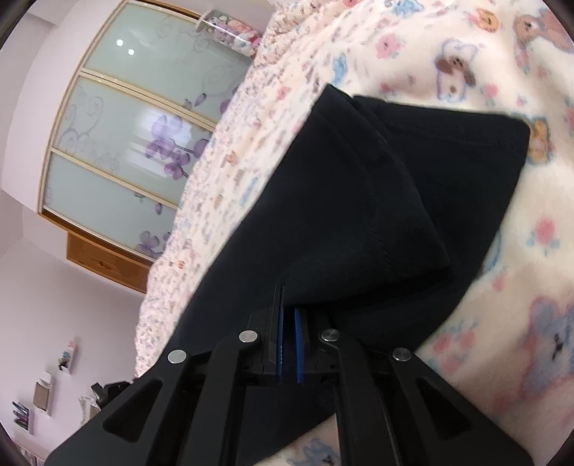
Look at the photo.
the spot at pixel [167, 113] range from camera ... 1.68 m
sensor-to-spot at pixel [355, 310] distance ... 0.09 m
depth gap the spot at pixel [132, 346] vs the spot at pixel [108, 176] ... 0.46 m
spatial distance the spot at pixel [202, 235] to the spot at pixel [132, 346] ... 2.92 m
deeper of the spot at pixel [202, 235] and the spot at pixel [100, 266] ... the spot at pixel [100, 266]
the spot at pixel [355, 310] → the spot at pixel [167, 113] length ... 2.24 m
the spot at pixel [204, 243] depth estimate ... 0.39 m
